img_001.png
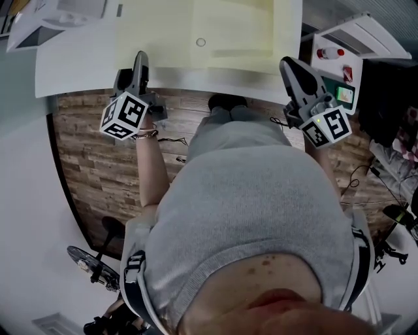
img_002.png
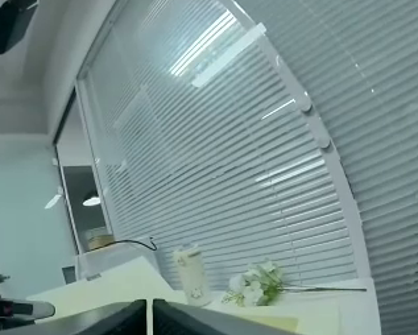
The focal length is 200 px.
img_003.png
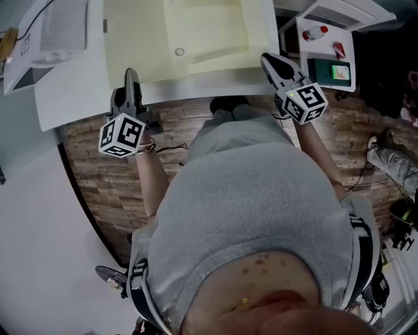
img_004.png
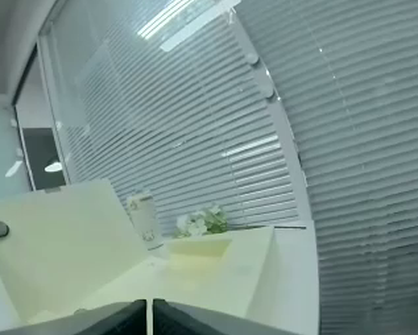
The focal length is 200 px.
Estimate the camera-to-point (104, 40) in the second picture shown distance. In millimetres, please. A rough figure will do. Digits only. 1113
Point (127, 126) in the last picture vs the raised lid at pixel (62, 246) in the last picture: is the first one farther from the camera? Yes.
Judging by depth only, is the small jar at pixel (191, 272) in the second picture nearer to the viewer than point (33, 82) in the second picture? Yes.
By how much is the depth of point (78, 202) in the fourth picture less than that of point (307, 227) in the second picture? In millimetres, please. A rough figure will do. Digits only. 156
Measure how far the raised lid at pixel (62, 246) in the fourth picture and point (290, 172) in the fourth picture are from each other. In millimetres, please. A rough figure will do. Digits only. 542
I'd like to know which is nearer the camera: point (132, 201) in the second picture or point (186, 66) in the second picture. point (186, 66) in the second picture
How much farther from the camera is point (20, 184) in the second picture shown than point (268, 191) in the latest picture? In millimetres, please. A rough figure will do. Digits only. 768
